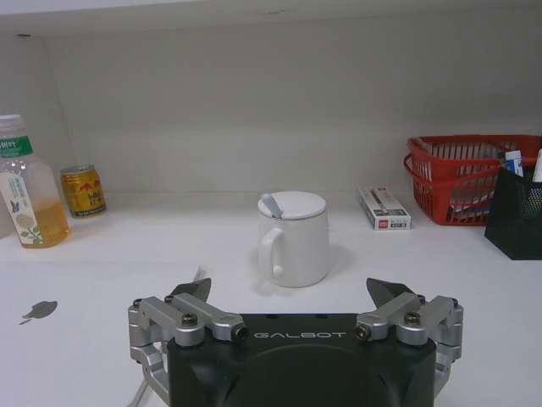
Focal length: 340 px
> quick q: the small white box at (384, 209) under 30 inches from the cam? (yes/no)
yes
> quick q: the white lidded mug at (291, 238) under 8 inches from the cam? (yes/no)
no
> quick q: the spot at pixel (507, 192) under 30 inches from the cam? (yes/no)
yes
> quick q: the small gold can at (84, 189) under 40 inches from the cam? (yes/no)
yes
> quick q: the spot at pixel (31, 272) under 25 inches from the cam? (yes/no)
yes
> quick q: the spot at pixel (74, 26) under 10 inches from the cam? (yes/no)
no
